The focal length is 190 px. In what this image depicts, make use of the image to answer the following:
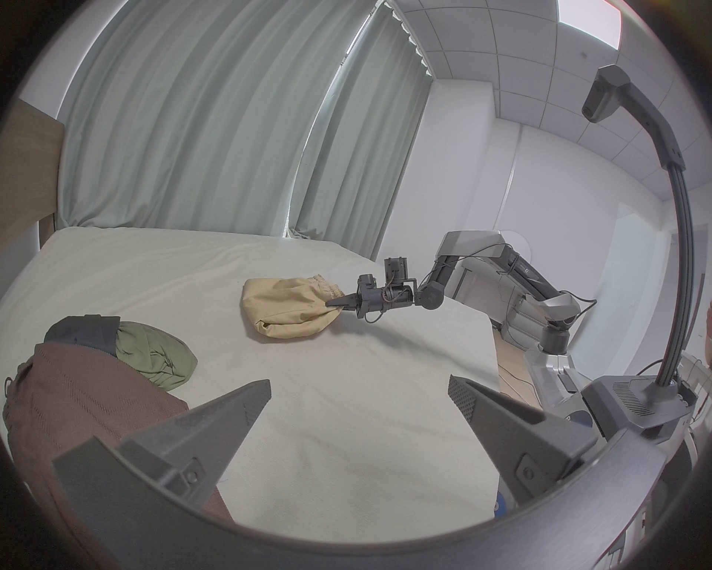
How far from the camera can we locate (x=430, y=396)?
34.1cm

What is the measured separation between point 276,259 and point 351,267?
0.430m

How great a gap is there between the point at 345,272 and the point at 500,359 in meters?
1.692

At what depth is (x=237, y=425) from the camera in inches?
2.42

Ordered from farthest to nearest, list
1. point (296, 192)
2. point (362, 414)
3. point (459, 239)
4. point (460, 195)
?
point (460, 195) > point (296, 192) > point (459, 239) > point (362, 414)

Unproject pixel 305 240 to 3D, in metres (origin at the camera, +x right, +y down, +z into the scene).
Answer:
(-0.403, -0.357, 1.496)

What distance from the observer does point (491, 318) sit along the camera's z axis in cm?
234.3

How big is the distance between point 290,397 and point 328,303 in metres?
0.236

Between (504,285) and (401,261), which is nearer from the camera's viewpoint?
(401,261)

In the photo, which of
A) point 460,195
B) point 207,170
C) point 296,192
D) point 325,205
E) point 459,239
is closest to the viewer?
point 459,239

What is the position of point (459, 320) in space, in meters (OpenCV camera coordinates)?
(0.490, 0.165, 0.832)

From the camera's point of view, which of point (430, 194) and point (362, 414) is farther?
point (430, 194)

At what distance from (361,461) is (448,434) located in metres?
0.166

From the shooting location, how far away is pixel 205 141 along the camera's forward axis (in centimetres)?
69.3

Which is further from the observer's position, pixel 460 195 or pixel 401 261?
pixel 460 195

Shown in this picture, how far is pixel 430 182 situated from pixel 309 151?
4.849ft

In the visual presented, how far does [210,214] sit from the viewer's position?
919 millimetres

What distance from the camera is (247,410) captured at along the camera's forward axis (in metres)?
0.071

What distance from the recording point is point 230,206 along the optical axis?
0.993 metres

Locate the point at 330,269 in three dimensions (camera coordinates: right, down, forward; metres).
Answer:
(-0.120, -0.074, 0.927)

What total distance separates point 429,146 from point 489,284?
1945 millimetres

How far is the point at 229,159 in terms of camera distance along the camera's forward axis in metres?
0.843

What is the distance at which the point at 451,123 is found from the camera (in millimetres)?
1736
